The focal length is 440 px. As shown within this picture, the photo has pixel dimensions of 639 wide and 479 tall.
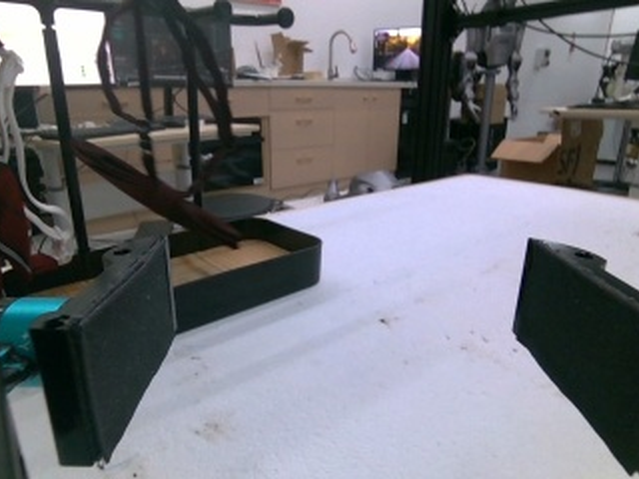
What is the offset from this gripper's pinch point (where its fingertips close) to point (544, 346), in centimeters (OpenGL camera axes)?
(4.2, -1.5, 2.2)

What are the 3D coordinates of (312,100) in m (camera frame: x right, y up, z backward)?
(-0.053, 0.999, -3.115)

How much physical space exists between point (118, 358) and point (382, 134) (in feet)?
12.227

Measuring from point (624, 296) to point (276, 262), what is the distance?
0.760ft

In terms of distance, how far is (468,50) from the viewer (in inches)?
136.94

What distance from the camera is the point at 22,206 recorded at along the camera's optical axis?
218mm

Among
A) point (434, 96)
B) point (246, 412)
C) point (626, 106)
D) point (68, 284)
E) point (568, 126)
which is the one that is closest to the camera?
point (246, 412)

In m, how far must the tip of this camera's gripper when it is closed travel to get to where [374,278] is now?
0.226

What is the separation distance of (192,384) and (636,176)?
215.5 cm

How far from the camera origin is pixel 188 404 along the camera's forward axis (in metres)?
0.197

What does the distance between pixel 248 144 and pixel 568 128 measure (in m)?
1.877

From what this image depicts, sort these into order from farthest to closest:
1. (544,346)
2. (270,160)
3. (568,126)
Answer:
(270,160), (568,126), (544,346)

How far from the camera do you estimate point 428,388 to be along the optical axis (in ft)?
0.695

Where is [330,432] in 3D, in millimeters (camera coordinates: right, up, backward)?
(4, -82, -184)

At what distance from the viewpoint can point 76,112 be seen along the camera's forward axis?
216.0cm

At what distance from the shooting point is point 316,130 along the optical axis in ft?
10.523

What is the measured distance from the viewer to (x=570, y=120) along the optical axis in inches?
82.83

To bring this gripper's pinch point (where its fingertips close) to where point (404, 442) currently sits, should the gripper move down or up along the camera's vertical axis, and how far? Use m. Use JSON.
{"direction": "down", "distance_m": 0.076}

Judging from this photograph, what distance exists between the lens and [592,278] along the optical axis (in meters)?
0.078

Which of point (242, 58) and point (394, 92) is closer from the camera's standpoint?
point (242, 58)

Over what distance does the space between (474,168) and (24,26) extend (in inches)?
126.95

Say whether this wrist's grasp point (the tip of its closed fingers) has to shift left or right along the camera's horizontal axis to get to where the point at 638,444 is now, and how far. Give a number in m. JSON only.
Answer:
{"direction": "right", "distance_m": 0.043}

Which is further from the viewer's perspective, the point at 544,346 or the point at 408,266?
the point at 408,266

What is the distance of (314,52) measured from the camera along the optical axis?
349.8cm

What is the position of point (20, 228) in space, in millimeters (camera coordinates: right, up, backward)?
(-157, 6, -220)

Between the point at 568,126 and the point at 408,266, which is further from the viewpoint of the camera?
the point at 568,126

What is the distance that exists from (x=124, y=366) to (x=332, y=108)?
334.2 cm
